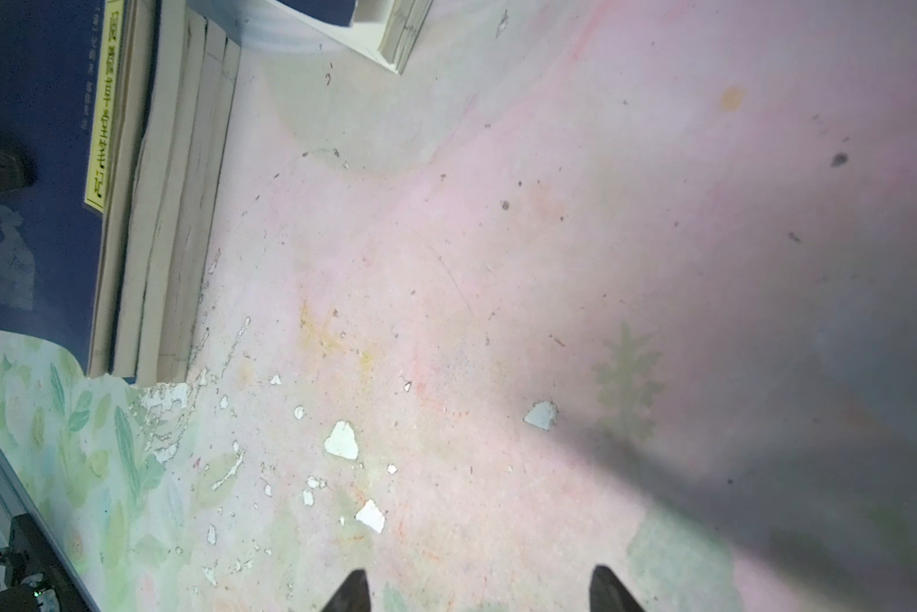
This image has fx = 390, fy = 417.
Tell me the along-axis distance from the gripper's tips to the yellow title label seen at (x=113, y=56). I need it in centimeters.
14.9 centimeters or so.
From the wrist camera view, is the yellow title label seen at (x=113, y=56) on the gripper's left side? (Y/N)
Y
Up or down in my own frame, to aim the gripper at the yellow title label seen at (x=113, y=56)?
You'd move up.
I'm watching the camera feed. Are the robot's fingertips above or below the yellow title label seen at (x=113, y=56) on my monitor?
The robot's fingertips appear below the yellow title label seen at (x=113, y=56) in the image.
